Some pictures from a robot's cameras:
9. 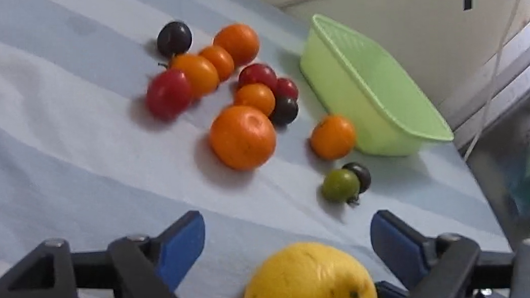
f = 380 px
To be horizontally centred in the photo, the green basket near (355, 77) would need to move left.
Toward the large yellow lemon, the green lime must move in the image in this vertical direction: down.
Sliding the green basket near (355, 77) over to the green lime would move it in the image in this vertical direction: down.
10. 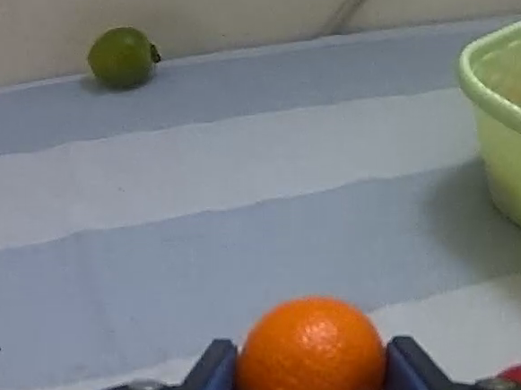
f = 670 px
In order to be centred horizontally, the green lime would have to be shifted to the right.
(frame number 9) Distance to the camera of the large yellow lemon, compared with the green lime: closer.
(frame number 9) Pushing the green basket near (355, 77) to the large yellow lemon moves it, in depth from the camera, closer
